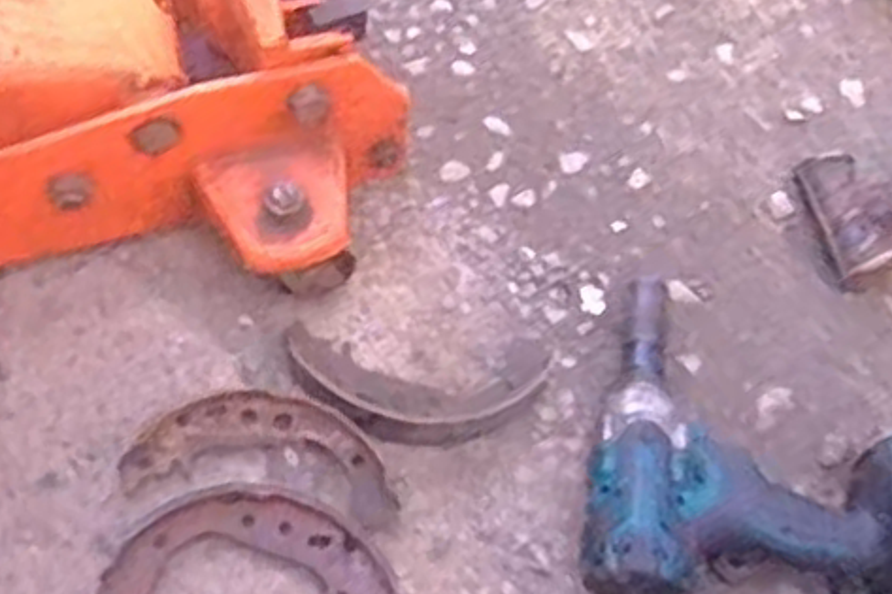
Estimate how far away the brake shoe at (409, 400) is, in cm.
73.8
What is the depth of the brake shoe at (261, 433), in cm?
71.6
